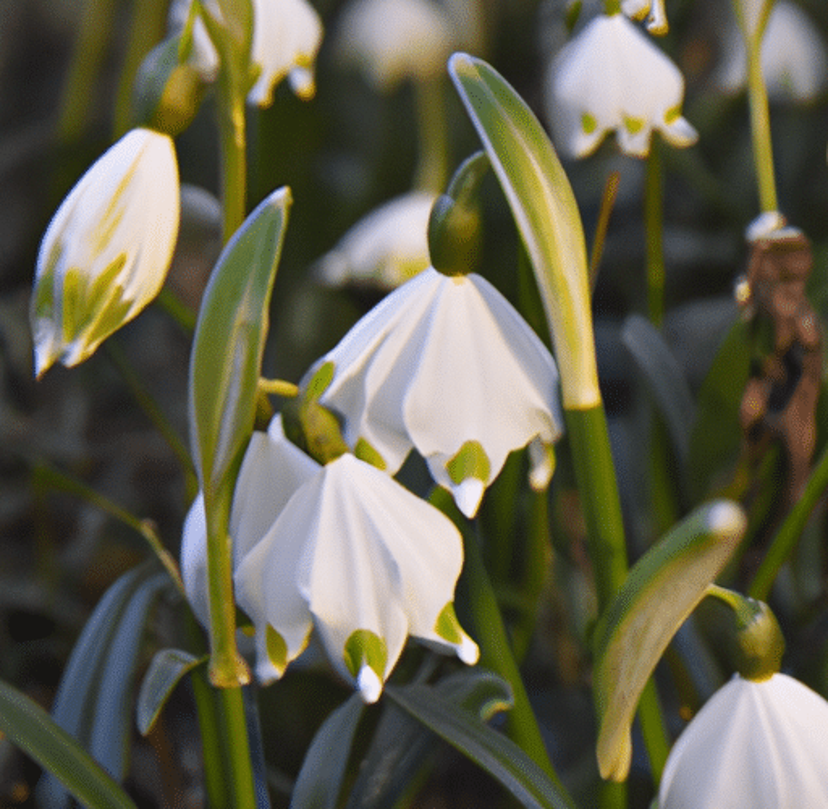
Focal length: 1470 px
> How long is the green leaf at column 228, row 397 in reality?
I'd say 4.5 cm.
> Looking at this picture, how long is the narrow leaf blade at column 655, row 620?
Approximately 2.8 cm.
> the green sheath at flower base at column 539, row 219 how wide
Maybe 0.6 cm.
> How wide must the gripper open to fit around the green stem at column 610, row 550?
I'd put it at 0.3 cm.
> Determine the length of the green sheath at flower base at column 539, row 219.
Roughly 3.5 cm at its longest.
